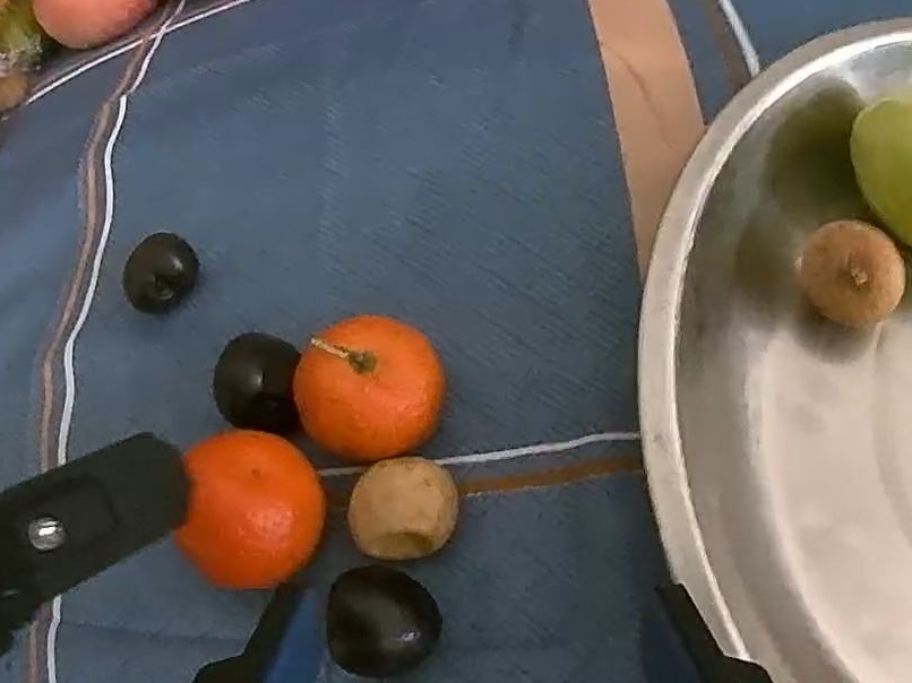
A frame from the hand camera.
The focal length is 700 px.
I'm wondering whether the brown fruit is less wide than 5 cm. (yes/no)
yes
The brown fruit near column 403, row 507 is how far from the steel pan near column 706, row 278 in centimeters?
~8.3 cm
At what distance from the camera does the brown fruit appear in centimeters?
~14.9 cm
